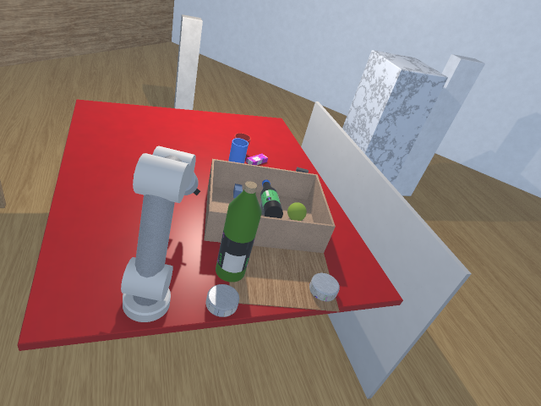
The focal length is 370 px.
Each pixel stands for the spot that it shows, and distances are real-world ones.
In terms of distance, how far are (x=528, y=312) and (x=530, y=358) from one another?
39.1cm

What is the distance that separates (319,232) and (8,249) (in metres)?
1.574

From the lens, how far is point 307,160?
1.749 m

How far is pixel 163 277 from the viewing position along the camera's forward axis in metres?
0.853

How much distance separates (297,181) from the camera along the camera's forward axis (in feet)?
4.647

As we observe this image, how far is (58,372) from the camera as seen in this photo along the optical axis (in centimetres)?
142.3

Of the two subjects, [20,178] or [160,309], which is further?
[20,178]

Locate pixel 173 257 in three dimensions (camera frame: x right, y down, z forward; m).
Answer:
(-0.283, 0.159, 1.084)

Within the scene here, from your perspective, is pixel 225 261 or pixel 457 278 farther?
pixel 457 278

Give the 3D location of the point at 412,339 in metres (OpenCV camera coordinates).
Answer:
(0.524, 0.505, 1.372)

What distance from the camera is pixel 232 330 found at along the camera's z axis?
1.742 meters

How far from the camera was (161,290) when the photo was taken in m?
0.847

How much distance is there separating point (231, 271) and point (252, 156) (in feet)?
2.299

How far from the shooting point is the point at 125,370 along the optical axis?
1487mm

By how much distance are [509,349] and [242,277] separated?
1.805 meters

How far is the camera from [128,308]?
2.894ft

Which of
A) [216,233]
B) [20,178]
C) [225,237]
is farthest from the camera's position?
[20,178]
